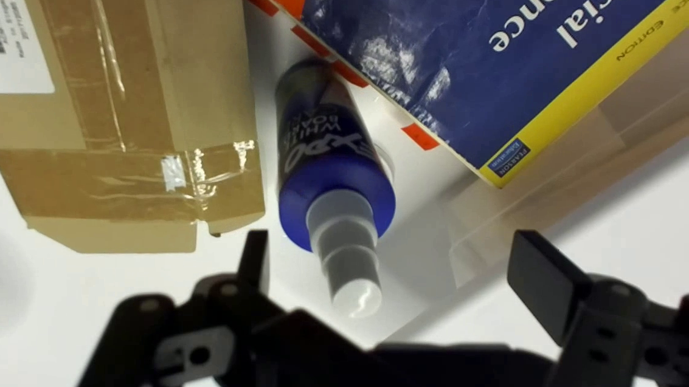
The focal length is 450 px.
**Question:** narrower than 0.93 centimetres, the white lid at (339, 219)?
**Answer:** No

